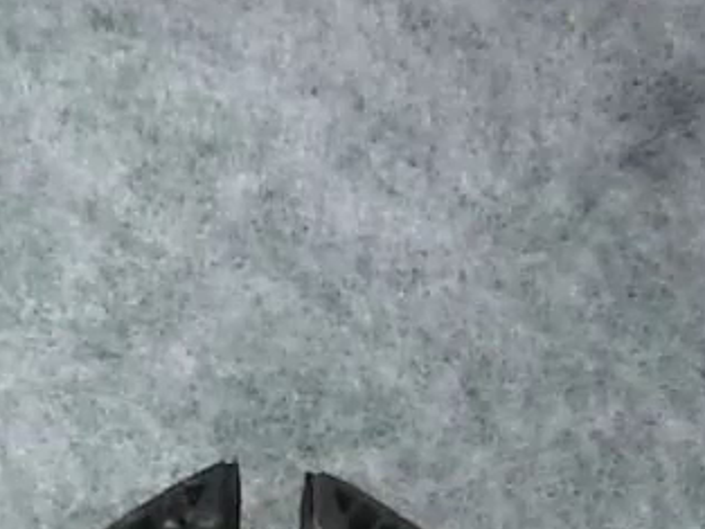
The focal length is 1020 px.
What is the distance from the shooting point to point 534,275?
218 mm

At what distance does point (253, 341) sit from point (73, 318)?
35mm

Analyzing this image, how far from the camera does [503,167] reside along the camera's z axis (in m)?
0.220

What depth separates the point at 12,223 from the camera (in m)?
0.196

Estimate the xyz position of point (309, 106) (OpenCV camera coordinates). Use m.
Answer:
(-0.009, -0.032, 0.212)

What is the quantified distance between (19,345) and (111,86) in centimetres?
5.4

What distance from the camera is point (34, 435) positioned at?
0.191m

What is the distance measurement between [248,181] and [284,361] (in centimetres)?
3.7

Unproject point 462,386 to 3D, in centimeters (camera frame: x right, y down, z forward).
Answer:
(2.3, 2.5, 21.2)

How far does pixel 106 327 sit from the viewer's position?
0.648ft

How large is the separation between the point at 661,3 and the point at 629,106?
25mm

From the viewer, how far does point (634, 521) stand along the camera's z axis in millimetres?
216

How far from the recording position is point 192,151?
0.675 feet

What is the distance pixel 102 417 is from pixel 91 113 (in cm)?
6.0

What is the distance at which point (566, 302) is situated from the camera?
0.219m

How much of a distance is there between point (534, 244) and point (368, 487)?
0.062 m

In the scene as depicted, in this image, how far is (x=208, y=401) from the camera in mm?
200

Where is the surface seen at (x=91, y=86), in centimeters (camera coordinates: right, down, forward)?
(-5.2, -3.5, 20.3)
